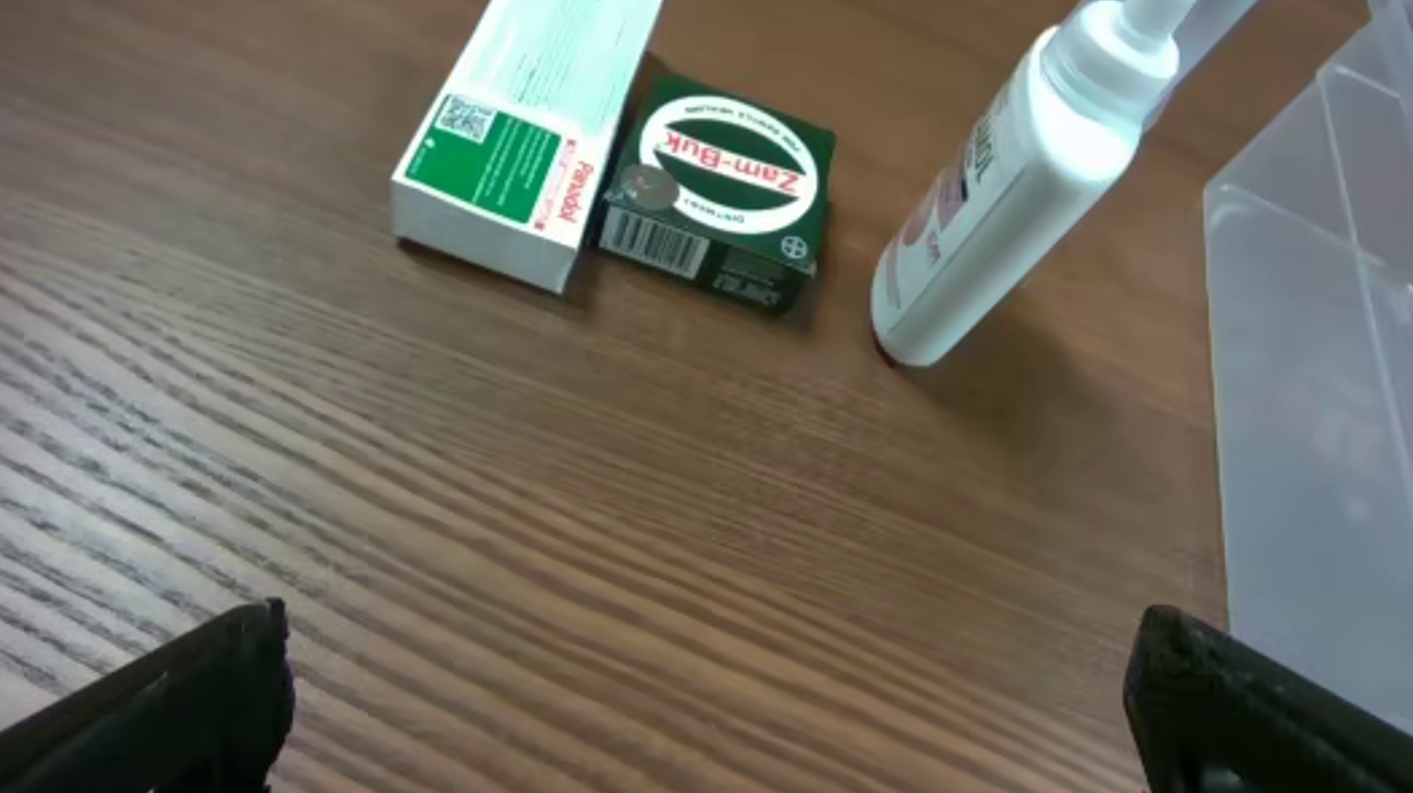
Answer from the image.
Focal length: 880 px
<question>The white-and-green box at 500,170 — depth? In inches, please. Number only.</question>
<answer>9.3</answer>
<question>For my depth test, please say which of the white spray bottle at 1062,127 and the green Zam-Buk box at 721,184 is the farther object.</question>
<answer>green Zam-Buk box</answer>
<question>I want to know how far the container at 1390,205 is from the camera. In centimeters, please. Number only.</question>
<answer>25.7</answer>
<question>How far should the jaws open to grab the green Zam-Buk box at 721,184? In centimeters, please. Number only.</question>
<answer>6.3</answer>
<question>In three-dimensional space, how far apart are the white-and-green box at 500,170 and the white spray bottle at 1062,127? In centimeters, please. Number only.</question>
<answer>14.3</answer>
